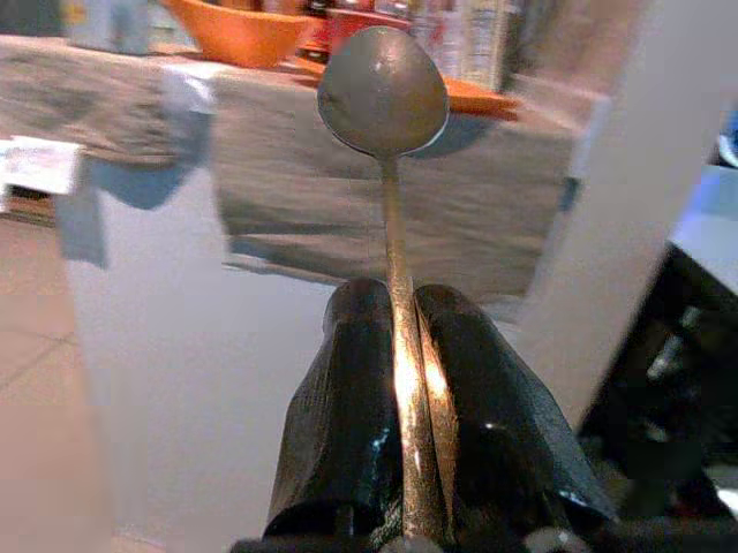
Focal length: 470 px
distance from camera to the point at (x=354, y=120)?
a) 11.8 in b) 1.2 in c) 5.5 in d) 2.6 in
c

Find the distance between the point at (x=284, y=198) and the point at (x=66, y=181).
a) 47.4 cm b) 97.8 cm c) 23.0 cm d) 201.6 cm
c

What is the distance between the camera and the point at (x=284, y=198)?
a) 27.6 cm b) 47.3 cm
b

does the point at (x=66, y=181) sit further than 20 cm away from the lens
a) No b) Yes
b

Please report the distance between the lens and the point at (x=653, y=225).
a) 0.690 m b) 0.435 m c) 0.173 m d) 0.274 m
b

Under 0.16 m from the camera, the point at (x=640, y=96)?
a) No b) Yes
a

